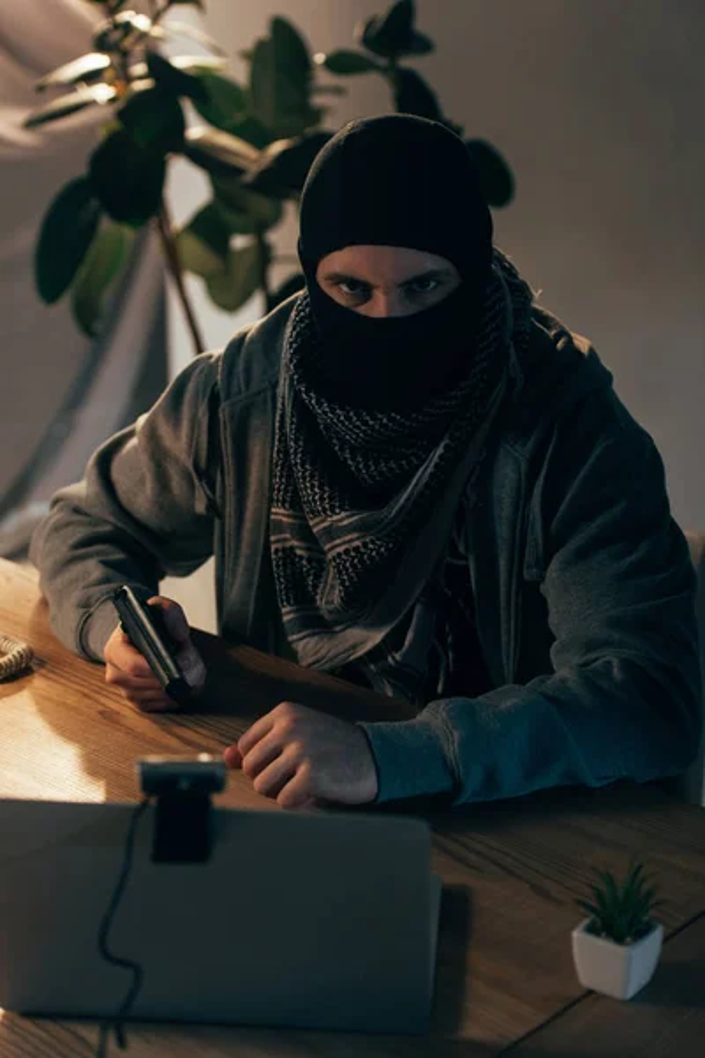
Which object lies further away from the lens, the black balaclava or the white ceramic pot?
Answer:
black balaclava
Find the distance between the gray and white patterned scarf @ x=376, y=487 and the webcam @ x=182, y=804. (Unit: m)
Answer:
0.88
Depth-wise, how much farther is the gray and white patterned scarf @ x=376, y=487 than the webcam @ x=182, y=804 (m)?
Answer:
0.83
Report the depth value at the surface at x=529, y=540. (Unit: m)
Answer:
2.51
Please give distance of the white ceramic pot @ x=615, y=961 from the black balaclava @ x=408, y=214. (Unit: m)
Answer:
0.92
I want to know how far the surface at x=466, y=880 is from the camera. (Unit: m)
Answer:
2.06
